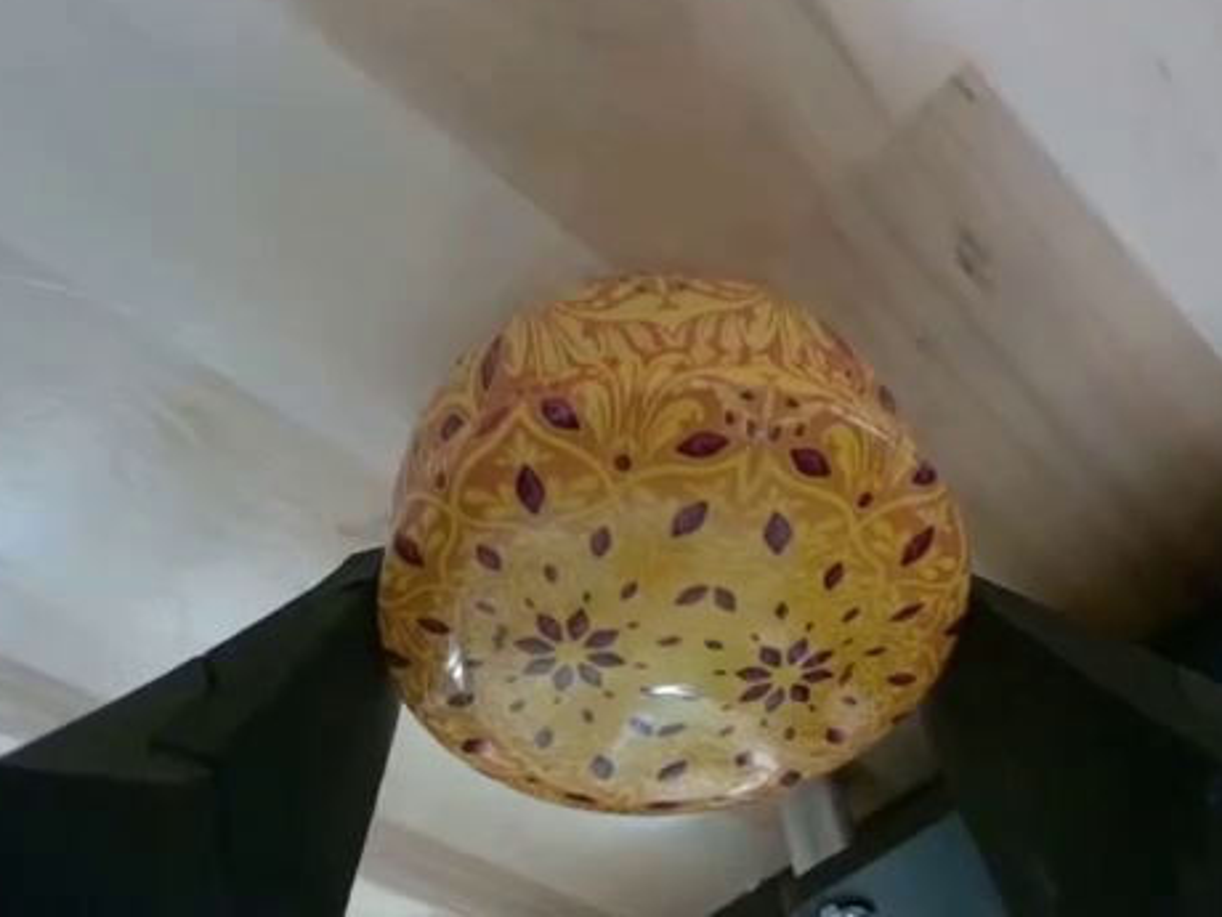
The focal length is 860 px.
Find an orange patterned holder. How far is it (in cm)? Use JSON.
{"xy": [673, 575], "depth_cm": 8.1}
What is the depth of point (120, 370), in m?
0.114
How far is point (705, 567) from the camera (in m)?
0.081
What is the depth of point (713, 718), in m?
0.093
